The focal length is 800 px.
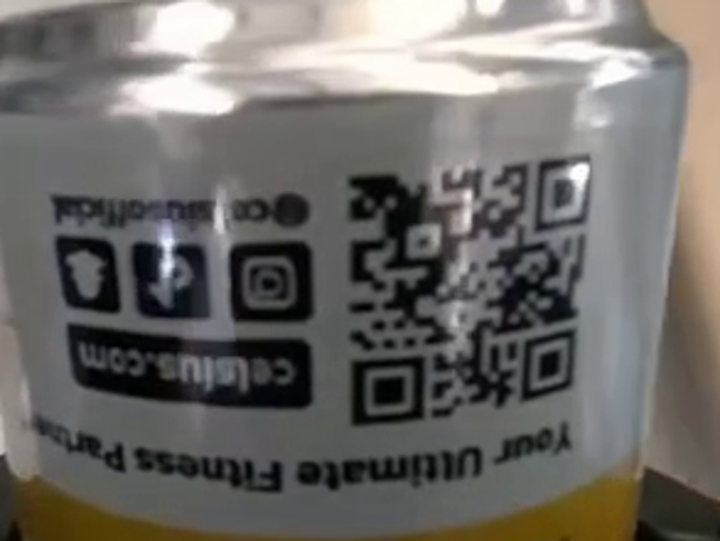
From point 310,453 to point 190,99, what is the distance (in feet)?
0.083

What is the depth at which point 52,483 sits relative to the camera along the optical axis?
61mm

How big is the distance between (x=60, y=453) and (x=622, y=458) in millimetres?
46

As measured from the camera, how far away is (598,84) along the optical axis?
0.057 metres

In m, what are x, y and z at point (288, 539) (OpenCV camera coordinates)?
(-0.005, 0.019, 0.056)

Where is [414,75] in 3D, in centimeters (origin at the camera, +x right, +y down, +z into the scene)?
(0.3, -1.2, 5.2)

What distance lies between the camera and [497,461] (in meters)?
0.059

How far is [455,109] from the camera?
0.170 ft

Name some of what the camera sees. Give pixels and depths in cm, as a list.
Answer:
- canned beverage (308, 352): 5.3 cm

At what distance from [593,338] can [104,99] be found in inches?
1.54

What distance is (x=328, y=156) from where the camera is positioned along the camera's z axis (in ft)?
0.165

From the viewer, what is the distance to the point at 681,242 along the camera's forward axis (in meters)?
0.375

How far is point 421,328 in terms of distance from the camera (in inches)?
2.15

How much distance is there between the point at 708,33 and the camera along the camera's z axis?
16.35 inches
